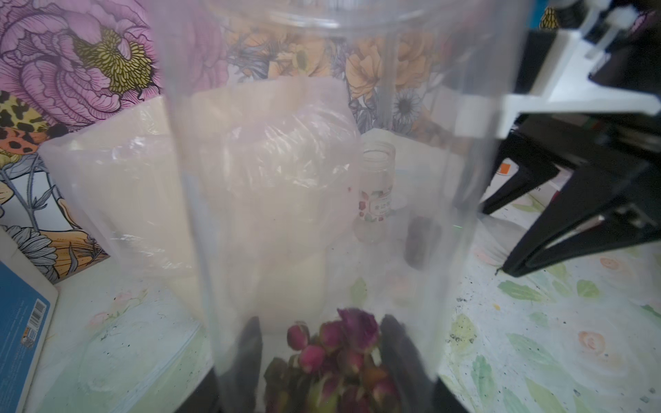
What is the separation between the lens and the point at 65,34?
0.350m

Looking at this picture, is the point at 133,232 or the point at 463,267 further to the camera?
the point at 463,267

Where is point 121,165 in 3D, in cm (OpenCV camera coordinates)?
(-12.9, -2.0, 14.8)

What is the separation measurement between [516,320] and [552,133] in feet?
0.874

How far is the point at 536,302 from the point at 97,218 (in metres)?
0.496

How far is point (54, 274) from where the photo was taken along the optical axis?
0.449 m

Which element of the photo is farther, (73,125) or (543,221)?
(73,125)

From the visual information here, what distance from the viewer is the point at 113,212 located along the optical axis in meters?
0.158

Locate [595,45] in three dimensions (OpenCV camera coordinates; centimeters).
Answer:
(13.0, -6.9, 11.1)

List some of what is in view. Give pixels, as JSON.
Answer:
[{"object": "small clear plastic cylindrical jar", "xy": [321, 214]}, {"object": "dark reddish-pink dried rose buds", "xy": [339, 350]}]

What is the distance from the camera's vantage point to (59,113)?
1.232ft

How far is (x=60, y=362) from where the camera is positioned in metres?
0.318

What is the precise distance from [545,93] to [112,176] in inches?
9.78

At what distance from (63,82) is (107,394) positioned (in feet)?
1.422

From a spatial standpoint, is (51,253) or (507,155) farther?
(51,253)

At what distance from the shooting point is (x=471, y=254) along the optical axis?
1.278 ft

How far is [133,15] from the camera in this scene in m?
0.389

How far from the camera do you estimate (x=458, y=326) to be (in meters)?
0.307
